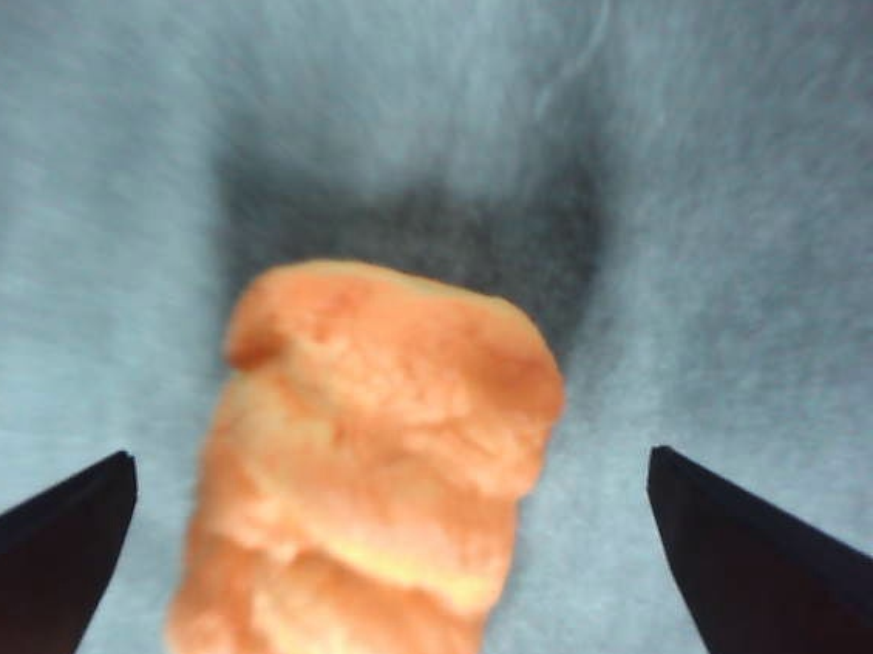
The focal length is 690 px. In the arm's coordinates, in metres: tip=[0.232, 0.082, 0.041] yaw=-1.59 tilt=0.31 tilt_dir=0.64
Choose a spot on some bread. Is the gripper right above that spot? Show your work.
Bread: pixel (371, 461)
Where the gripper would land: (396, 471)
Offset right in the image ≈ -0.001 m
Offset up in the image ≈ 0.008 m
Image right, in the arm's axes = (cos(yaw), sin(yaw)) = (cos(-1.59), sin(-1.59)) = (-0.019, -1.000)
Image up, in the arm's axes = (-sin(yaw), cos(yaw)) = (1.000, -0.019)
Move = offset right × image right + offset up × image up = -0.001 × (-0.019, -1.000) + 0.008 × (1.000, -0.019) = (0.008, 0.001) m
New position = tip + move = (0.232, 0.082) + (0.008, 0.001) = (0.240, 0.083) m
Length of the move = √(0.008² + 0.001²) = 0.008 m
Lined up (within 0.02 m)? 0.008 < 0.02, so yes
